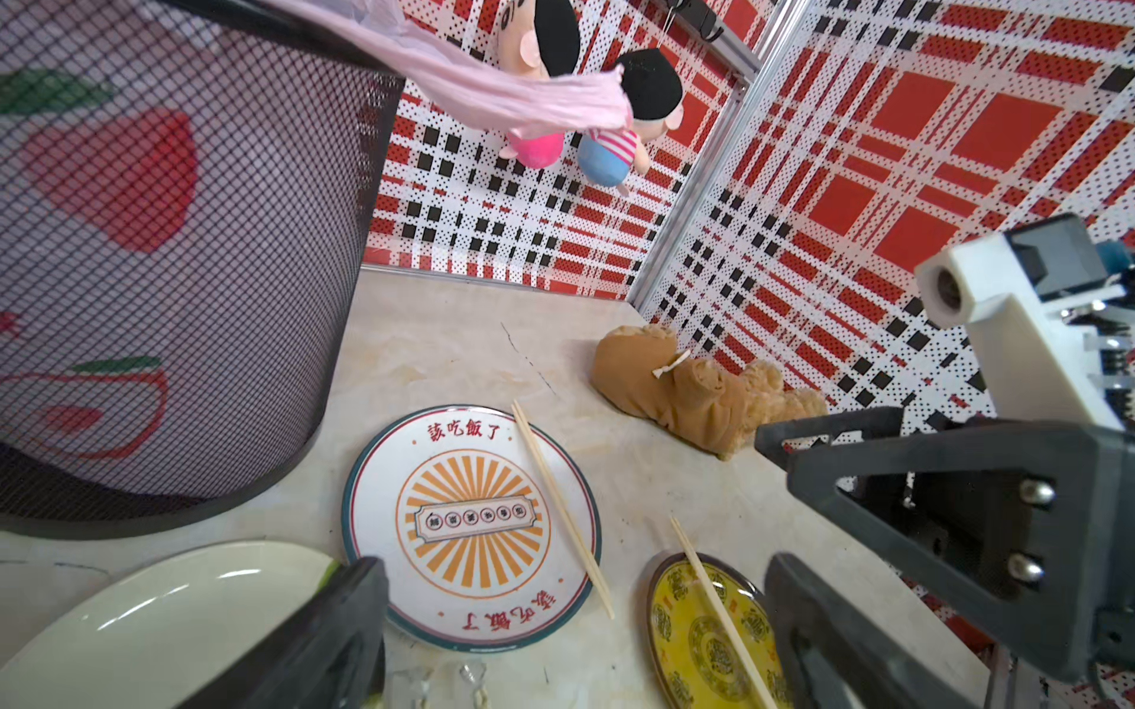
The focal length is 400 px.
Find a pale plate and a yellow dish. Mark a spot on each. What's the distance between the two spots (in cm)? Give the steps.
Pale plate: pixel (447, 496), depth ~ 32.5 cm
Yellow dish: pixel (699, 668), depth ~ 30.7 cm
Gap in the image plane ~ 23.2 cm
Depth gap = 32.5 - 30.7 = 1.8 cm
Straight-line distance = sqrt(gap in the image plane**2 + depth gap**2) = sqrt(23.2**2 + 1.8**2) = 23.3 cm
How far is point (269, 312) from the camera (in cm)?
20.6
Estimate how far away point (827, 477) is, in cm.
14.0
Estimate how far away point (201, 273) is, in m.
0.170
